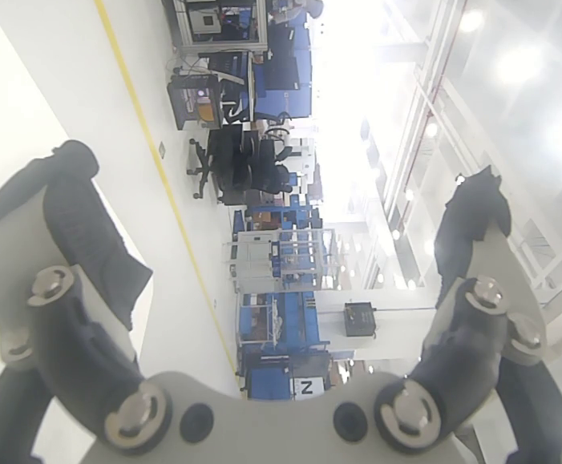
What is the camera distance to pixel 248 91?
11.210 feet

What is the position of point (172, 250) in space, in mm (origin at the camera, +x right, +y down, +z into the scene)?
(-961, 120, 3254)

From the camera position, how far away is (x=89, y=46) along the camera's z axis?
179.1 centimetres

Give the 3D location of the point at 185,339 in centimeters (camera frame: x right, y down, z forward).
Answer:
(-91.4, 96.5, 367.5)

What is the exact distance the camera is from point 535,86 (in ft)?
15.623

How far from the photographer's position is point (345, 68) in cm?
664.6

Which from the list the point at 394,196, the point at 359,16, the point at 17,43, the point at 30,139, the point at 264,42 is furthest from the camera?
the point at 394,196

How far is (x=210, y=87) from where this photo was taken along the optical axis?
10.218 feet

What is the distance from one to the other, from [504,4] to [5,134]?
6625 mm

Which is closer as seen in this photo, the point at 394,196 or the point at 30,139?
the point at 30,139

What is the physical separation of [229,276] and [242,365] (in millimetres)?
1768

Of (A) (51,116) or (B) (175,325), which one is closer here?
(A) (51,116)

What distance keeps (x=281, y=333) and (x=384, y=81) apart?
5479 millimetres

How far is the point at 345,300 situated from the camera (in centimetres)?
757.8

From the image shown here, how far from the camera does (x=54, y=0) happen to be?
149.5 cm

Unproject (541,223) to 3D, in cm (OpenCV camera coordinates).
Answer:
(399.1, -20.1, 551.5)

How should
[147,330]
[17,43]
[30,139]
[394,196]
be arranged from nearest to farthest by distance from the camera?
[30,139]
[17,43]
[147,330]
[394,196]

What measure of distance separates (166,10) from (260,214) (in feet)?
15.225

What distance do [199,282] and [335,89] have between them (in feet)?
15.921

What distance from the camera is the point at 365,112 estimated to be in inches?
297.38

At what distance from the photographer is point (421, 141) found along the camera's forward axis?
741.9cm

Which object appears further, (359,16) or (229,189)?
(359,16)

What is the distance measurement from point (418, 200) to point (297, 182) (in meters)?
4.370
